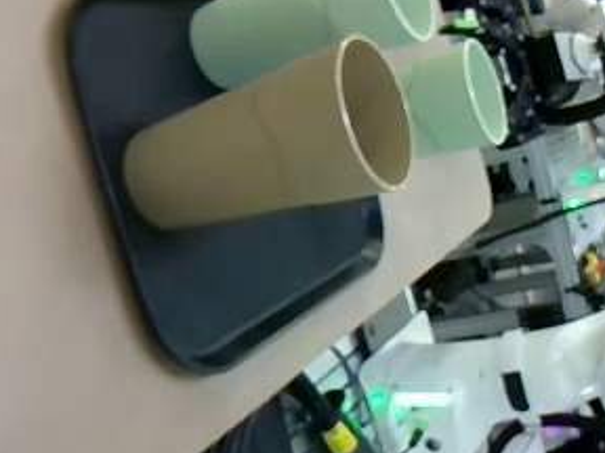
The camera depth at the tray at column 217, row 303 is 50.8 cm.
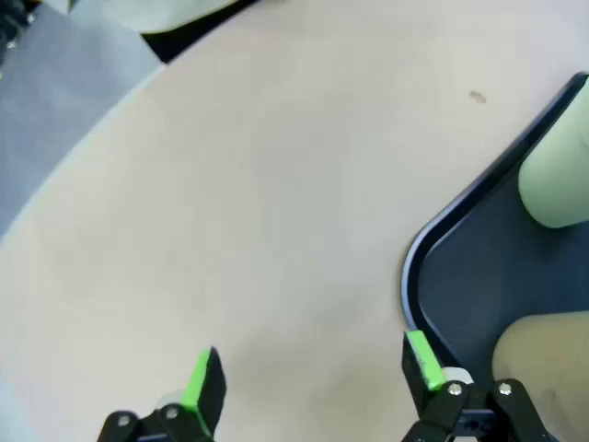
The camera depth at the mint cup at column 558, row 180 is 16.5 cm.
